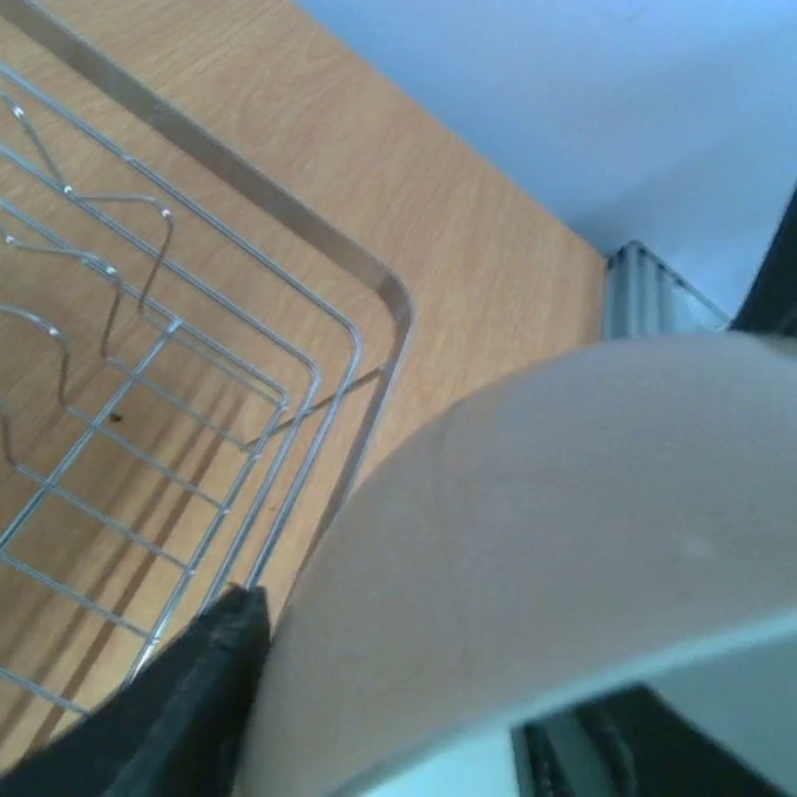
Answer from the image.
In which vertical direction within the image would the gripper move away from the bowl at (638, 533)? Down
Imagine someone sliding the bowl at (638, 533) over to the rack at (105, 332). Right or left, in the image? Left
Does sliding the rack at (105, 332) across to the bowl at (638, 533) bring it closer to the camera or take it farther from the camera? Closer
Should the bowl at (638, 533) go down or up in the frame in order to reach the rack at (105, 332)? Up
